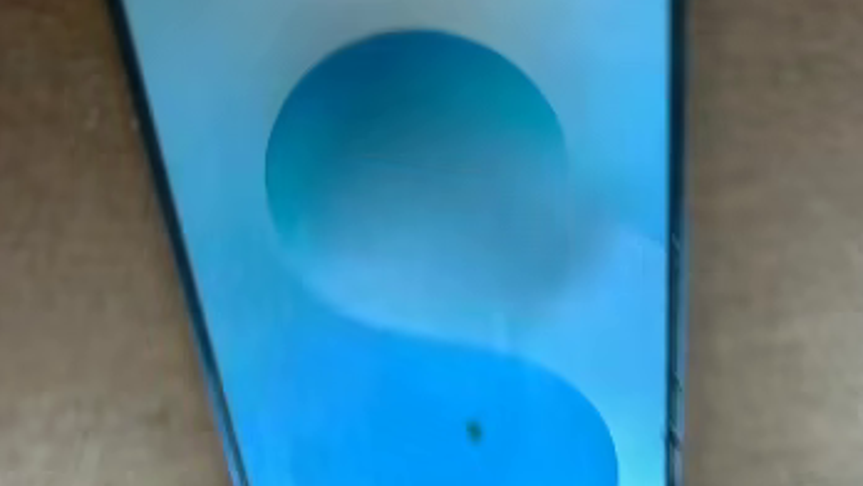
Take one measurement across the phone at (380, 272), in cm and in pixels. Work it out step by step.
Real size ~ 7.7 cm
Edges: (182, 272), (680, 272)
Size in pixels = 680 - 182 = 498 px
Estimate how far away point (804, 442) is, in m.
0.15
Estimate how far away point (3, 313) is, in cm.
13.5
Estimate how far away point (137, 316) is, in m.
0.14
